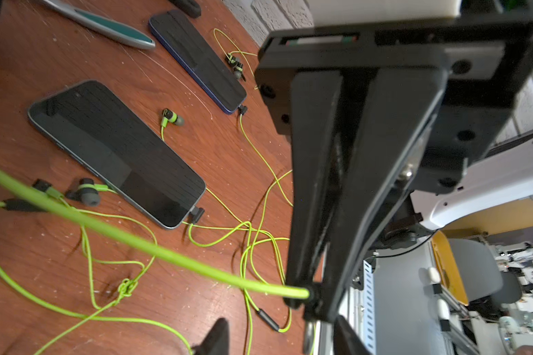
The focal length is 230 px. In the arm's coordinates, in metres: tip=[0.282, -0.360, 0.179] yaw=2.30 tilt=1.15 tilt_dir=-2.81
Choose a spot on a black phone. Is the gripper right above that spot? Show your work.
Black phone: at (87, 121)
Spot straight below the gripper: (166, 329)
Gap right in the image ~ -0.107 m
Gap up in the image ~ 0.156 m
Image right, in the arm's axes = (cos(yaw), sin(yaw)) = (cos(2.30), sin(2.30)) = (-0.666, 0.746)
Image up, in the arm's axes = (-sin(yaw), cos(yaw)) = (-0.746, -0.666)
Move = gap right * image right + gap up * image up = -0.107 * (-0.666, 0.746) + 0.156 * (-0.746, -0.666) = (-0.045, -0.184) m
New position = tip + move = (0.282, -0.360) + (-0.045, -0.184) = (0.237, -0.544) m
Length of the move = sqrt((-0.045)**2 + (-0.184)**2) = 0.189 m
Lined up (within 0.02 m)? 0.189 >= 0.02, so no
